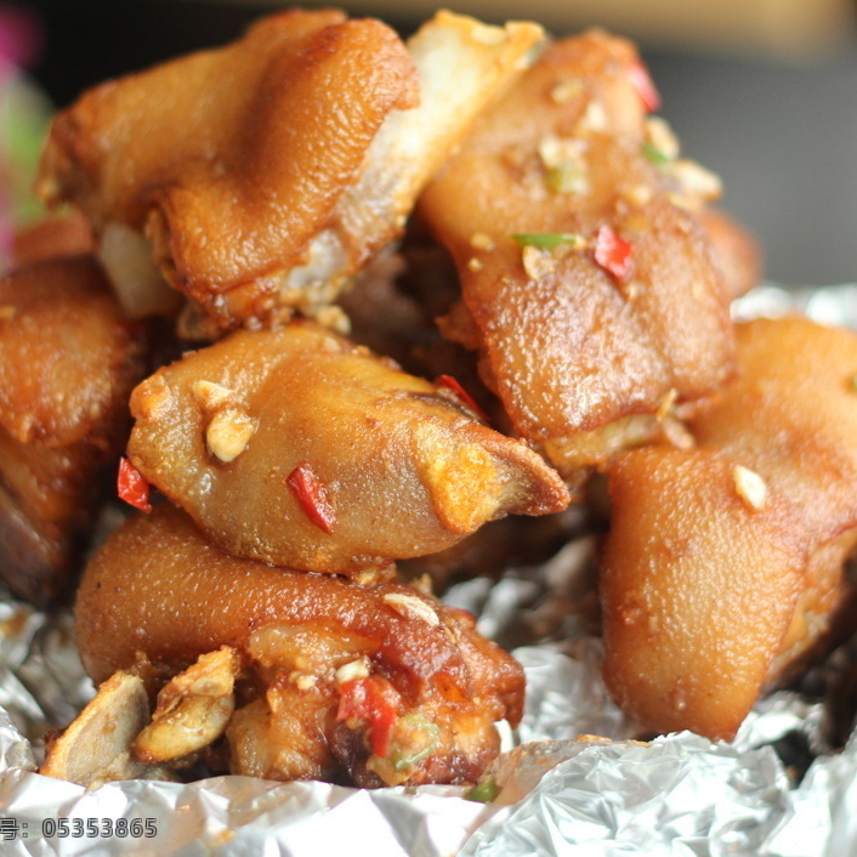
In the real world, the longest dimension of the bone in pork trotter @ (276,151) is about 7.0 cm.
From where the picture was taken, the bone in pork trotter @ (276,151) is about 27.3 cm away.
